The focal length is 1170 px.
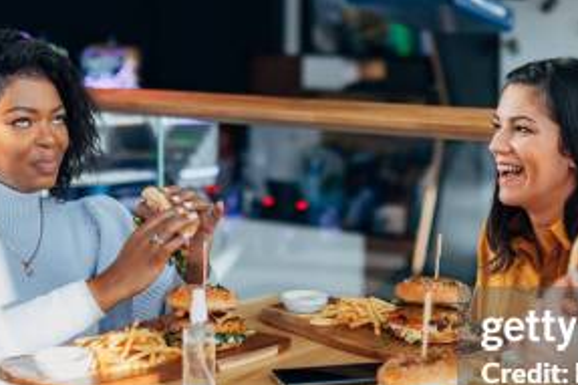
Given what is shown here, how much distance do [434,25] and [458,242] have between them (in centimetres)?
327

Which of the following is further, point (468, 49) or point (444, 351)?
point (468, 49)

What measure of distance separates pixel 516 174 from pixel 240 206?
19.6 ft

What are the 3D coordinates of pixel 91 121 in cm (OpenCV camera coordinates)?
(-46, -17, 277)

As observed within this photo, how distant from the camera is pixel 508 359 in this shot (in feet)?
6.86

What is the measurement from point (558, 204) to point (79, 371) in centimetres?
99

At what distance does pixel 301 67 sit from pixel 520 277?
331 inches

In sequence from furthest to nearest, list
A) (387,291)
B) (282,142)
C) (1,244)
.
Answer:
(282,142) > (387,291) > (1,244)

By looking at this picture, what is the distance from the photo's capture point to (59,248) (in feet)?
8.66

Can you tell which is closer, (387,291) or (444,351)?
(444,351)

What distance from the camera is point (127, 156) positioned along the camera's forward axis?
399 cm

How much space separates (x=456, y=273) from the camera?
6.86 metres

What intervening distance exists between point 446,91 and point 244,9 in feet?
15.7

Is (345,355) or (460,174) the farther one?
(460,174)

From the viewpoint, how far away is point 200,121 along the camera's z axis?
3.67 meters

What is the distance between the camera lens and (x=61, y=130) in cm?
258

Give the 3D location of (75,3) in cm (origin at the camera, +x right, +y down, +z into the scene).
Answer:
(-258, -229, 1433)

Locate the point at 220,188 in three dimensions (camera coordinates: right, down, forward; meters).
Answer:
(-0.32, -0.02, 5.48)

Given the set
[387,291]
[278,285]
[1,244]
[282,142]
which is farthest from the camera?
[282,142]

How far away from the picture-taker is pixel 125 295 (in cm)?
224

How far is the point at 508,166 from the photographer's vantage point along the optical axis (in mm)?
2289

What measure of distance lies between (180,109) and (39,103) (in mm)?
835

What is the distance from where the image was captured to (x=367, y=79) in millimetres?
10228
